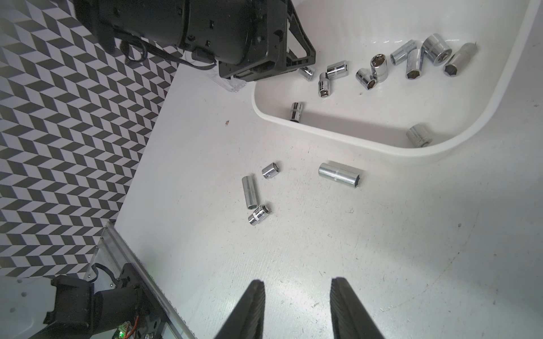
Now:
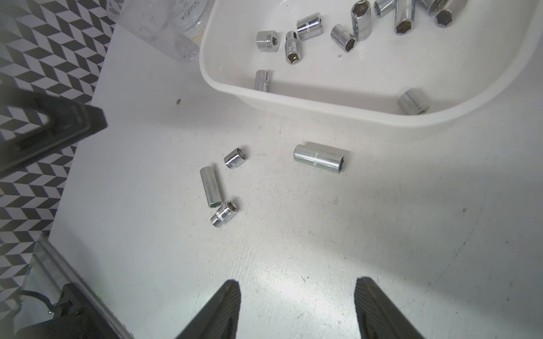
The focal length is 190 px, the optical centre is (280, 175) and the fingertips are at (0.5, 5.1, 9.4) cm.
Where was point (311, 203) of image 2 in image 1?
[330, 211]
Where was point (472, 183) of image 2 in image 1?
[467, 203]
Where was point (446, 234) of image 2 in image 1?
[443, 244]
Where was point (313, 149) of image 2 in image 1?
[334, 167]
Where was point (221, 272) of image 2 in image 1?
[253, 262]
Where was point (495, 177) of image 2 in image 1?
[486, 199]
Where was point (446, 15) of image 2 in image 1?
[452, 67]
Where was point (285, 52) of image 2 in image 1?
[317, 87]
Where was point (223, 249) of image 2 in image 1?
[255, 244]
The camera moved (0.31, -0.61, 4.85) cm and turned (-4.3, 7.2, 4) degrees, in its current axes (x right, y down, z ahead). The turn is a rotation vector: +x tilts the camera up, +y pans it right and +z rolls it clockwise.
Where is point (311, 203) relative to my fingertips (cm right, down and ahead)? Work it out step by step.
Same point in image 1: (330, 211)
Lens distortion: small, but non-square pixels can throw off triangulation
Estimated depth: about 18.5 cm
Right of the camera = (x - centre x) * depth / focal length = (311 - 280) * 18.5 / 190 = 3.0 cm
Down from the camera = (y - centre y) * depth / focal length = (203 - 175) * 18.5 / 190 = 2.7 cm
Offset = (right, down, depth) - fingertips = (3.0, 2.7, 18.5) - (0.5, 5.1, 9.4) = (2.5, -2.4, 9.1) cm
Between the fingers? no
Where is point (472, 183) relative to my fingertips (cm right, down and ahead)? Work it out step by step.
Same point in image 1: (467, 203)
Lens distortion: small
Without the rotation = (467, 203) rotated by (4.3, -7.2, -4) degrees = (425, 176)
Shift in x = 425 - 472 = -47 px
Pixels from centre = 425 - 280 = 145 px
Depth = (focal length * move right - pixels from centre * move ahead) / shift = (190 * 0.31 - 145 * 4.85) / (-47) = (58.9 - 703.25) / (-47) = -644.35 / (-47) = 13.7 cm
Right of the camera = (x - centre x) * depth / focal length = (472 - 280) * 13.7 / 190 = 13.8 cm
Down from the camera = (y - centre y) * depth / focal length = (183 - 175) * 13.7 / 190 = 0.6 cm
Offset = (right, down, depth) - fingertips = (13.8, 0.6, 13.7) - (0.5, 5.1, 9.4) = (13.3, -4.5, 4.3) cm
Between the fingers? no
